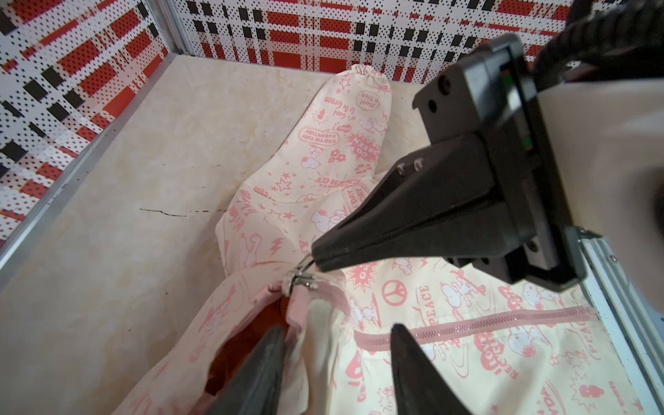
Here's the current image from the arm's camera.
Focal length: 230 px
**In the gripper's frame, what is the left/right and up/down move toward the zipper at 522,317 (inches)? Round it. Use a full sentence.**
The sideways and vertical offset from the gripper's axis to the zipper at 522,317 is 9in right and 6in down.

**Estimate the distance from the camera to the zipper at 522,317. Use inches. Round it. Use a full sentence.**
The estimated depth of the zipper at 522,317 from the camera is 11in.

